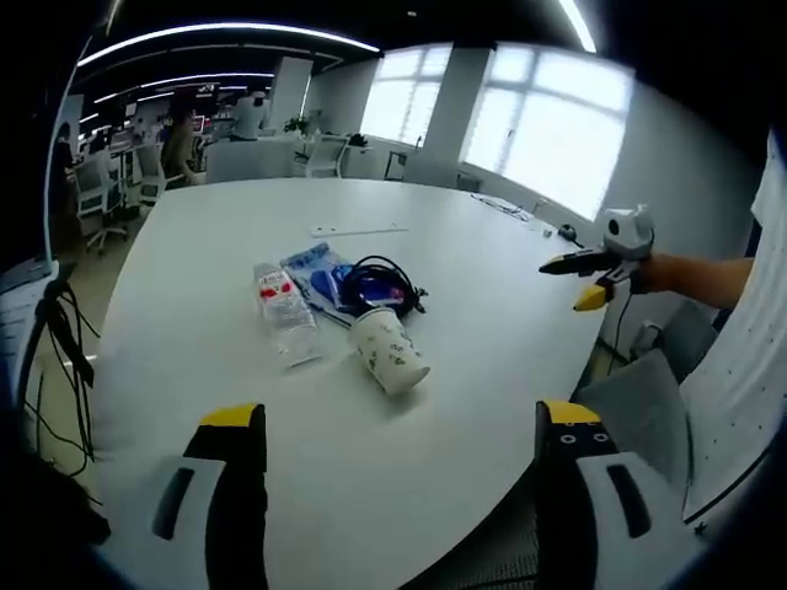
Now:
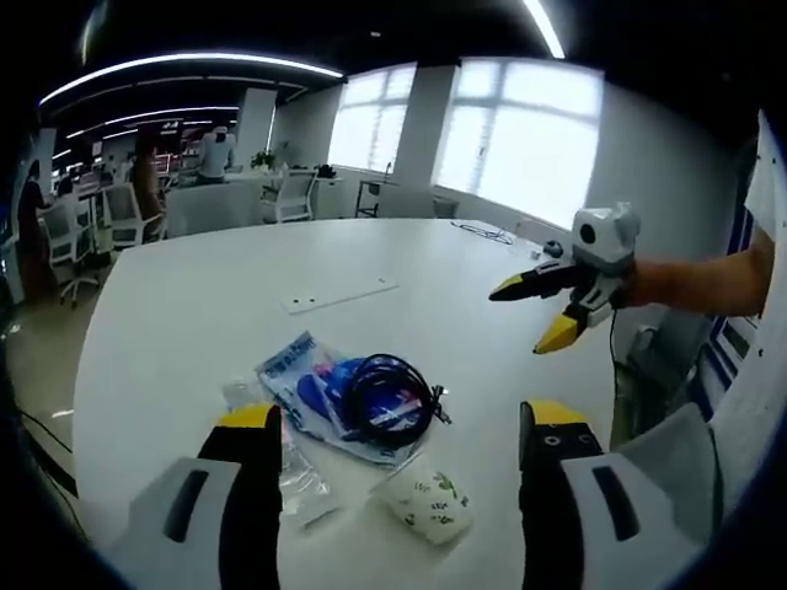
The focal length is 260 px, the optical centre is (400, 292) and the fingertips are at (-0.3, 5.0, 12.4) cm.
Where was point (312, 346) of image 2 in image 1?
[328, 253]
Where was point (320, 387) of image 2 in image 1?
[329, 280]
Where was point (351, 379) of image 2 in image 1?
[351, 272]
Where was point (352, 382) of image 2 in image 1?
[351, 274]
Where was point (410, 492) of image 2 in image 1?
[376, 331]
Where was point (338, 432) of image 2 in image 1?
[336, 305]
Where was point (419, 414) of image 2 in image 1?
[402, 305]
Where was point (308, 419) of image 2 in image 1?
[314, 297]
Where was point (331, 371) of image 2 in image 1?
[339, 268]
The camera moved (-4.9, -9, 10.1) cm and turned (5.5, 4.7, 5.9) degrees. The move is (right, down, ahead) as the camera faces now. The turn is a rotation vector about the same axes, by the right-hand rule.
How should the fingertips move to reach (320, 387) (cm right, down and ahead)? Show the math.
Match in image 1: (329, 280)
Lens distortion: too large to triangulate
Estimated depth ~ 27.0 cm
Right of the camera ~ -9.1 cm
Down from the camera ~ 10.7 cm
From the fingertips = (right, down, depth) - fingertips = (-9.1, 10.7, 27.0) - (-0.3, 5.0, 12.4) = (-8.8, 5.7, 14.6) cm
Between the fingers? no
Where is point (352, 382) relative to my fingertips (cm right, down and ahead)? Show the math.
Match in image 1: (351, 274)
Lens distortion: too large to triangulate
Estimated depth ~ 28.6 cm
Right of the camera ~ -5.7 cm
Down from the camera ~ 10.5 cm
From the fingertips = (right, down, depth) - fingertips = (-5.7, 10.5, 28.6) - (-0.3, 5.0, 12.4) = (-5.4, 5.5, 16.2) cm
Between the fingers? no
